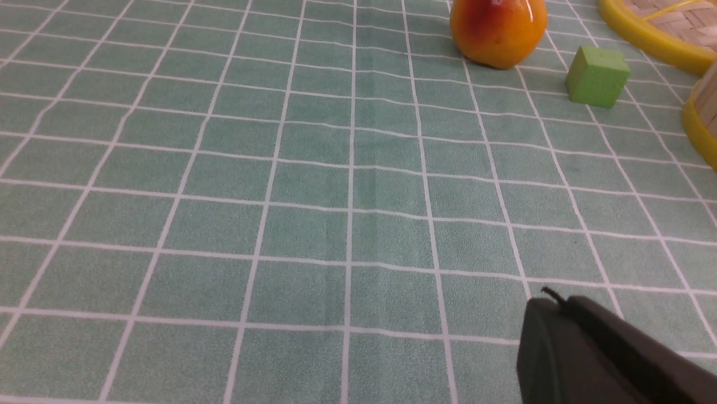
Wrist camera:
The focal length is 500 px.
Q1. Please tell me the depth of the surface at (217, 106) as seen from the camera. Report lengths in inches. Leave out the unit.
A1. 14

Q2. Please tell me the depth of the surface at (105, 275) as seen from the camera. Report lengths in inches. Leave out the unit.
A2. 9

Q3. Please tell me the depth of the surface at (524, 362) as seen from the camera. Report lengths in inches. Leave out the unit.
A3. 4

Q4. Please tell me the depth of the surface at (526, 340) as seen from the camera. Report lengths in inches. Leave out the unit.
A4. 4

Q5. Please tell me the depth of the surface at (515, 68) as seen from the camera. Report lengths in inches. Leave out the unit.
A5. 18

Q6. Please tell me the depth of the surface at (68, 377) as seen from the camera. Report lengths in inches. Leave out the unit.
A6. 8

Q7. 20 inches — is the surface at (75, 165) closer than that to the camera?
A7. Yes.

